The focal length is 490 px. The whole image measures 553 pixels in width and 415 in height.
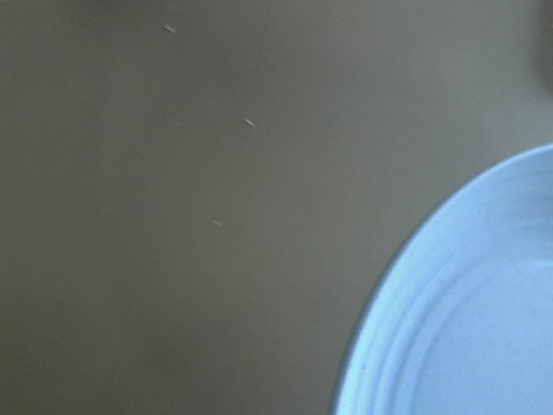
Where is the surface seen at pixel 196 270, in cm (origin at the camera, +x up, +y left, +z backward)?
(-3.5, 4.4, -27.5)

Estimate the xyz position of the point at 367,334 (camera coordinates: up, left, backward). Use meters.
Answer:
(-0.043, -0.031, -0.166)

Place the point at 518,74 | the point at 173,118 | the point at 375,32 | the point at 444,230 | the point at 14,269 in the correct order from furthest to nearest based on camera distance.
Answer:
the point at 518,74, the point at 375,32, the point at 173,118, the point at 14,269, the point at 444,230

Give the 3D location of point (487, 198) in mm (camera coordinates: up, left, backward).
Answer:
(3, -77, -178)

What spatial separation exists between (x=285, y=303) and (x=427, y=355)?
4.54 inches

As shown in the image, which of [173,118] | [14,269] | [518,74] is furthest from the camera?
[518,74]

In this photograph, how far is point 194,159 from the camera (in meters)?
0.28

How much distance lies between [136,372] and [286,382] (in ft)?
0.27

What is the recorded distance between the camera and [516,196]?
18.3 centimetres

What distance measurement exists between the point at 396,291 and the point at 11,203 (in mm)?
200

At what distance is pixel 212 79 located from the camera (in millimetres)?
286

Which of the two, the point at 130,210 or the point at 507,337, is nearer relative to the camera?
the point at 507,337

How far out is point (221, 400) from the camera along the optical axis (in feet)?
0.89

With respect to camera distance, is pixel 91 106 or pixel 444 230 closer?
pixel 444 230

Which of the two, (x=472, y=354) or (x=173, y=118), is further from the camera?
(x=173, y=118)

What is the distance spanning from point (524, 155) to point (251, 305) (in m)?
0.16

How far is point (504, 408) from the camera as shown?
187 millimetres

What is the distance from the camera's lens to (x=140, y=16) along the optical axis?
28.0 centimetres

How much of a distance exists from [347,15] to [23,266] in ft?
0.77

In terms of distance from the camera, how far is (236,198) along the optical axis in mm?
283

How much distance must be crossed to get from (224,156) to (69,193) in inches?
3.33

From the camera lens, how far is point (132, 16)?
27.9cm

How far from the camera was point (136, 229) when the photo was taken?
269 millimetres
